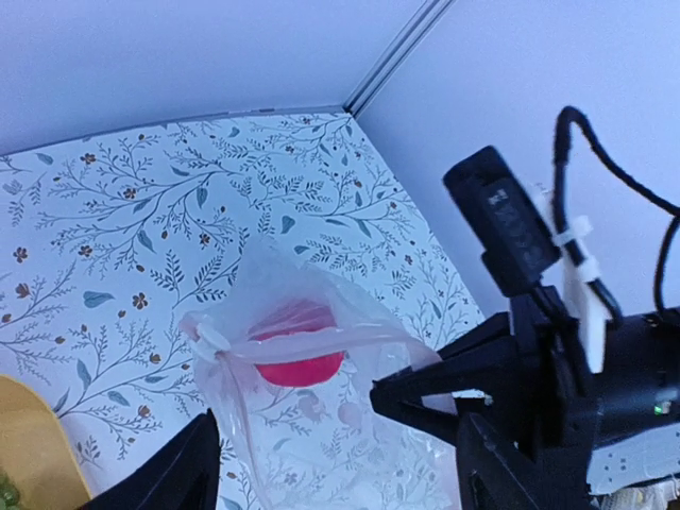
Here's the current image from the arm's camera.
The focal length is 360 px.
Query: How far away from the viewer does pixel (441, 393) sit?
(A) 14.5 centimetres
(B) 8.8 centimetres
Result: A
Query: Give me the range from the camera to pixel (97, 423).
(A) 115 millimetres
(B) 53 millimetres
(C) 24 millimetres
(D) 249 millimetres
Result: D
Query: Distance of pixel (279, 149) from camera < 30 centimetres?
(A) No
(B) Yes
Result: A
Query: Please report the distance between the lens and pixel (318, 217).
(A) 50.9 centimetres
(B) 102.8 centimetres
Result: A
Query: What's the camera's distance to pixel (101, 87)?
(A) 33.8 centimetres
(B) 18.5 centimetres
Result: A
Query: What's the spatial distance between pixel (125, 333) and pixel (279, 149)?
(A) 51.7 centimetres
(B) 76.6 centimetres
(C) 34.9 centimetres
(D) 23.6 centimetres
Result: C
